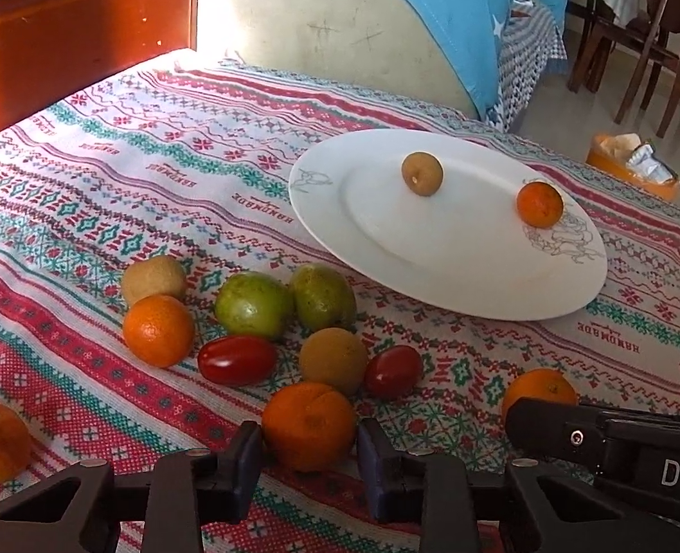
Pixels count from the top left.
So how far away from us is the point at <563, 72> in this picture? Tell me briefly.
The point at <563, 72> sits about 65.2 inches away.
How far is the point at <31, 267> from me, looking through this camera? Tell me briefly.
About 8.3 inches from the camera.
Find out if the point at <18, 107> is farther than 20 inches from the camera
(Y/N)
N.
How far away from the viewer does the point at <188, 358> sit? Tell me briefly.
About 7.3 inches.
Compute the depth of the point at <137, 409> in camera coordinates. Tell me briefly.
Approximately 6.5 inches.
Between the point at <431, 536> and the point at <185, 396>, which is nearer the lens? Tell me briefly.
The point at <431, 536> is closer to the camera.
